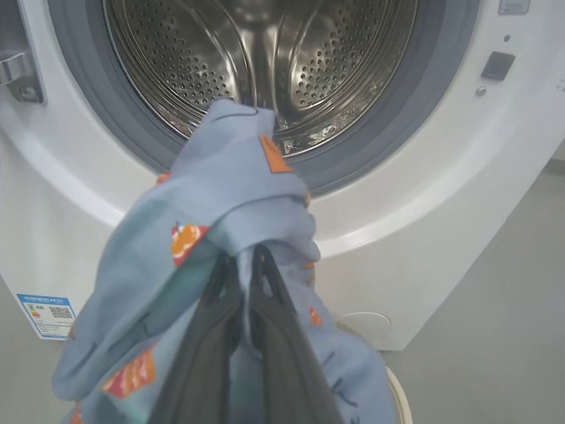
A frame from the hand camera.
What depth would a depth sensor at the camera report for the spot at (413, 213)? Looks like 362 mm.
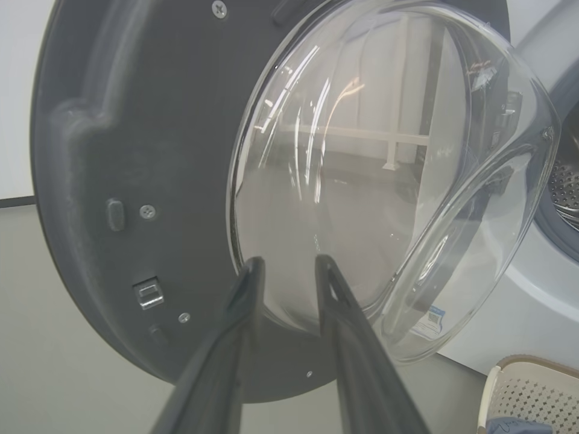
What depth would a depth sensor at the camera report for the spot at (564, 74)? Looks like 335 mm.
